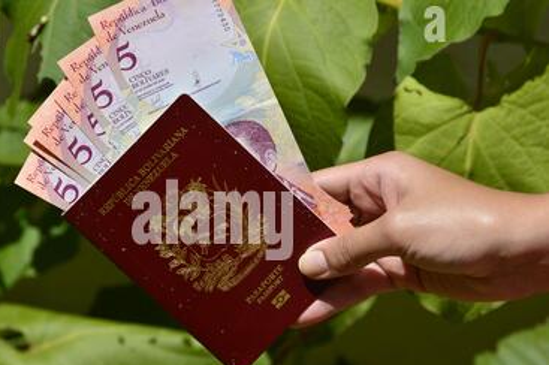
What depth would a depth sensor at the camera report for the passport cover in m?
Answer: ~0.851 m
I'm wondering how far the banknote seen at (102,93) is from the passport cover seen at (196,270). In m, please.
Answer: ~0.104 m
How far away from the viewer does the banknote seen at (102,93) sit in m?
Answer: ~0.839 m
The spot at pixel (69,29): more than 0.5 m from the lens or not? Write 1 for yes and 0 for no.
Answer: 1
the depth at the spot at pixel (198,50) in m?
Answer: ~0.839 m
